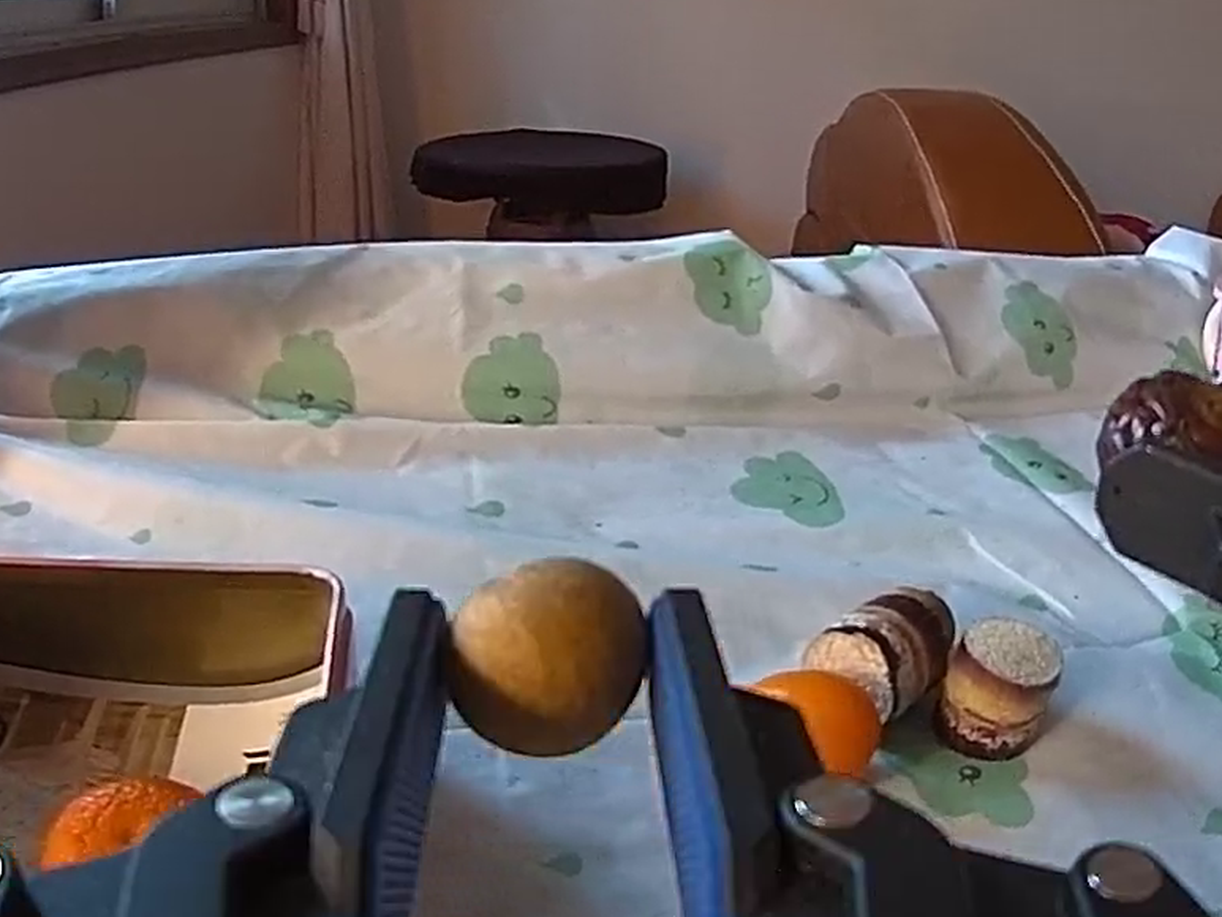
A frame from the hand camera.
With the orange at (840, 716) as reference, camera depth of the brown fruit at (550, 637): closer.
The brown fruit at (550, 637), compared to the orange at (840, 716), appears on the left side in the image.
